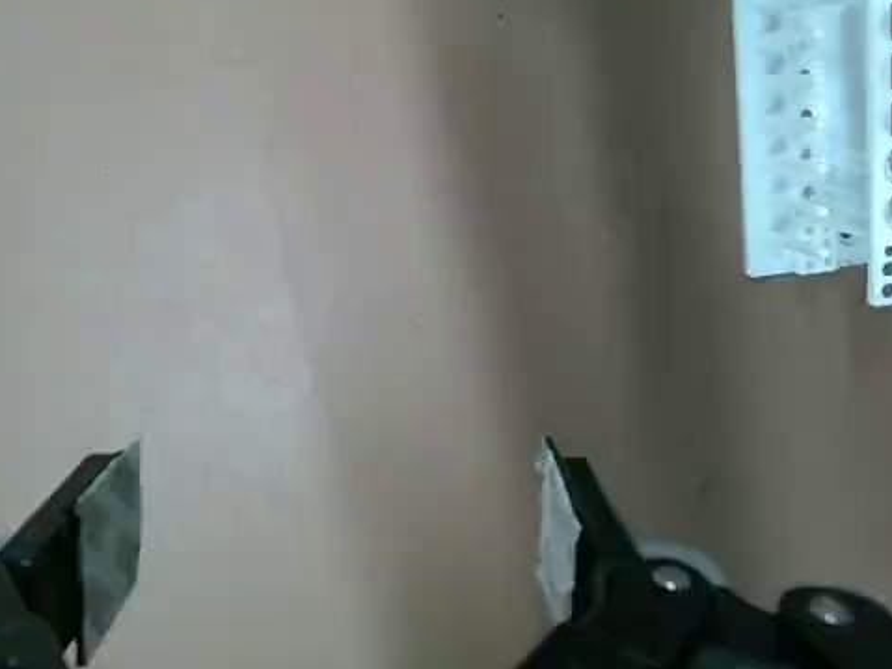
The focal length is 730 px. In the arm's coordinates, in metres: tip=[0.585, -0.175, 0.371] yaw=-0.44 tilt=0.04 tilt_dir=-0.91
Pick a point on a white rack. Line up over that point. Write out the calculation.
White rack: at (881, 131)
Where the gripper would land: (358, 227)
Offset right in the image ≈ 0.317 m
Offset up in the image ≈ 0.068 m
Image right, in the arm's axes = (cos(yaw), sin(yaw)) = (cos(-0.44), sin(-0.44)) = (0.905, -0.426)
Image up, in the arm's axes = (-sin(yaw), cos(yaw)) = (0.426, 0.905)
Move = offset right × image right + offset up × image up = 0.317 × (0.905, -0.426) + 0.068 × (0.426, 0.905) = (0.316, -0.074) m
Goal = tip + move = (0.585, -0.175) + (0.316, -0.074) = (0.901, -0.249) m
Distance to move = √(0.316² + (-0.074)²) = 0.325 m
Lined up to begin with (within 0.02 m)? 0.325 ≥ 0.02, so no
